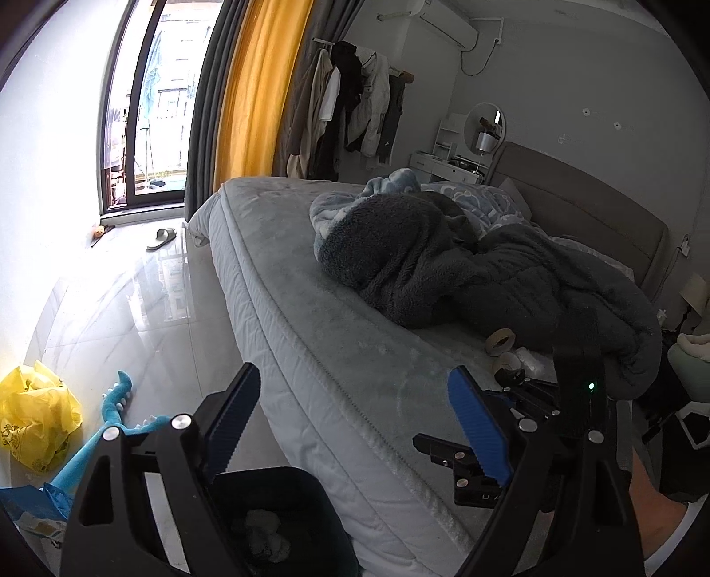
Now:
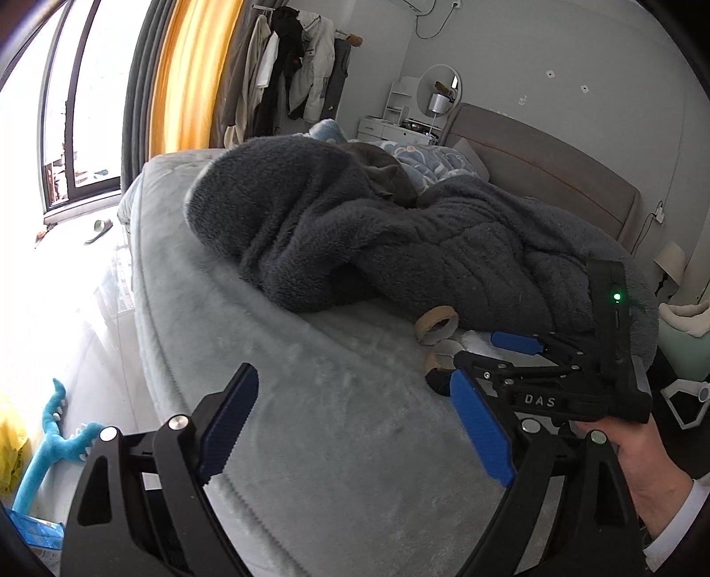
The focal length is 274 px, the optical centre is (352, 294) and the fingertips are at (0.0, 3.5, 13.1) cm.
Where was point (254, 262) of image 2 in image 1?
[378, 289]
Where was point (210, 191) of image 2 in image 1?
[348, 232]
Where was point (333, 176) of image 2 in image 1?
[432, 229]
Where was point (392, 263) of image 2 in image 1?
[476, 297]
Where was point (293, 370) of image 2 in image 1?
[415, 365]
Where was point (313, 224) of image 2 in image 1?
[430, 267]
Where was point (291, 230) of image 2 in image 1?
[411, 269]
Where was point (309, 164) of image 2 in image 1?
[420, 220]
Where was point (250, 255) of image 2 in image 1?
[376, 284]
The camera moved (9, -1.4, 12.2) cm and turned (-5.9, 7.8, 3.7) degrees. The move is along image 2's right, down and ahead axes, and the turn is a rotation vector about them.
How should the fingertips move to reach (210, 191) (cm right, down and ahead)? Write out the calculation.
Match in image 1: (348, 232)
Lens distortion: too large to triangulate
Depth ≈ 25.5 cm
Right of the camera ≈ -15.6 cm
Down from the camera ≈ -11.2 cm
From the fingertips = (right, down, depth) − fingertips = (-15.6, -11.2, 25.5) − (0.0, 3.5, 13.1) = (-15.6, -14.7, 12.4) cm
Would the fingertips close on that exact spot? no
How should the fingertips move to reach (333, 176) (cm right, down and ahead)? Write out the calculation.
Match in image 1: (432, 229)
Lens distortion: too large to triangulate
Depth ≈ 30.8 cm
Right of the camera ≈ -2.4 cm
Down from the camera ≈ -14.1 cm
From the fingertips = (right, down, depth) − fingertips = (-2.4, -14.1, 30.8) − (0.0, 3.5, 13.1) = (-2.4, -17.6, 17.7) cm
Would the fingertips close on that exact spot? no
